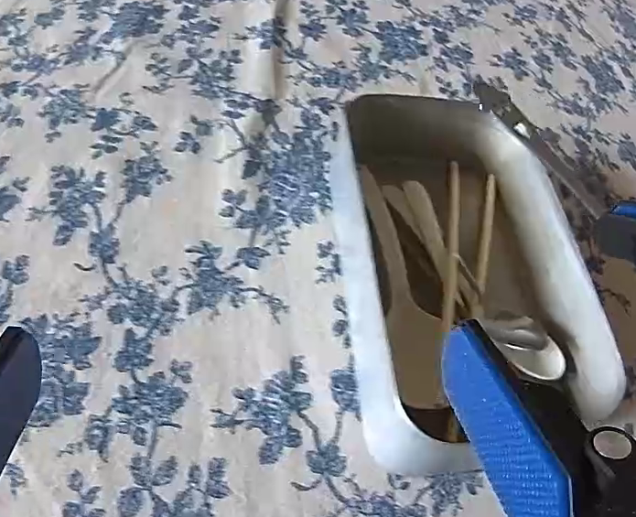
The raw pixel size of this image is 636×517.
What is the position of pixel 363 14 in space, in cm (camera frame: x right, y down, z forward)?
(4.7, -22.3, 48.4)

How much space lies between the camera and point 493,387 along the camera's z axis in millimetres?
103

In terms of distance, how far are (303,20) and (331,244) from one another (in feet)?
0.79

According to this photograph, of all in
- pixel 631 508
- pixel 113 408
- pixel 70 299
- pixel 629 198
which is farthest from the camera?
pixel 629 198

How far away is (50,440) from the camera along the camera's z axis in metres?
0.23

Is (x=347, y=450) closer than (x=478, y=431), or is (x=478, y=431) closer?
(x=478, y=431)

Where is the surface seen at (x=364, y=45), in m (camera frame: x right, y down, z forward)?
(0.042, -0.178, 0.450)

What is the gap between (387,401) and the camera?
22.2cm

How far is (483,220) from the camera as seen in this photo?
1.134 feet

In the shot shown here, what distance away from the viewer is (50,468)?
0.723ft

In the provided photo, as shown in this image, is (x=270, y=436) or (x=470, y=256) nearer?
(x=270, y=436)

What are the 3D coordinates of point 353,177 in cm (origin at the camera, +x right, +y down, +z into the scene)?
(1.8, -4.0, 27.9)

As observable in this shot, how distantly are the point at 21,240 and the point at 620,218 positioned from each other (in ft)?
0.98

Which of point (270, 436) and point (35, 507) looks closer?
point (35, 507)

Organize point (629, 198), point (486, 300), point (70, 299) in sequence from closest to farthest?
1. point (70, 299)
2. point (486, 300)
3. point (629, 198)

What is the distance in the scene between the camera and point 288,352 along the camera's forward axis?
28.0cm

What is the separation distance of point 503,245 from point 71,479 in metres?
0.28

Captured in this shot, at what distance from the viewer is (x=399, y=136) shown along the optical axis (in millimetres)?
351

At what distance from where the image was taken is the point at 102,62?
38.2 centimetres

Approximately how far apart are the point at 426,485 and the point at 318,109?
0.26 metres

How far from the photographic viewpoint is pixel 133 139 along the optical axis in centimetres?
34.3

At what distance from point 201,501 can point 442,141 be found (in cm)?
25.9

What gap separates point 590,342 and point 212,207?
22.4cm
